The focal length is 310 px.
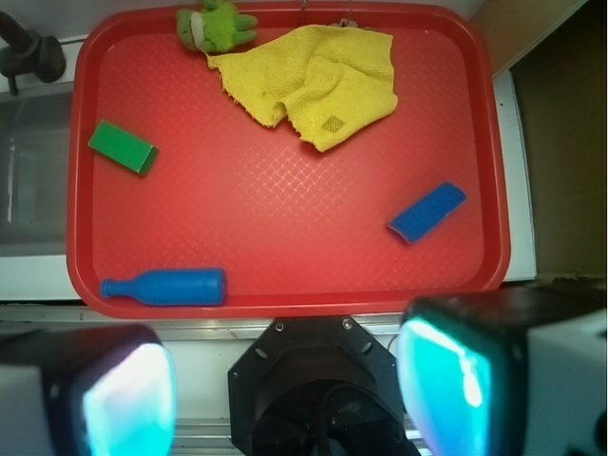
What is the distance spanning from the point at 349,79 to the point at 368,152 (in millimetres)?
75

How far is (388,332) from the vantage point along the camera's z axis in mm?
299

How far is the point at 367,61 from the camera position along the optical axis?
0.311 meters

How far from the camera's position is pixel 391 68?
12.34 inches

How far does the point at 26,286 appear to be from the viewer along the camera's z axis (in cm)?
30.4

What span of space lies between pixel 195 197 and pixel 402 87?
0.241 metres

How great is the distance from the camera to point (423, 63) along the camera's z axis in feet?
1.069

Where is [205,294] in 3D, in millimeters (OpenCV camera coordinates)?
(-73, 54, 273)

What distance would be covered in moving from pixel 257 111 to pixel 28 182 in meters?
0.253

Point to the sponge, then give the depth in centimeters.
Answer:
[427,212], 30.0 centimeters

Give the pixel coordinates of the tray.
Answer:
(284, 306)

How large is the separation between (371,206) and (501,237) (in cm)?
13.0

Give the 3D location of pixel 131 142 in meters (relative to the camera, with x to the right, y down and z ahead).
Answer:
(-0.152, -0.088, 0.297)

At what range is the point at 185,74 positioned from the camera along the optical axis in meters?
0.315

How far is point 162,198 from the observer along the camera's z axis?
305 millimetres

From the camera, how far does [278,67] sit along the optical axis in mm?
310
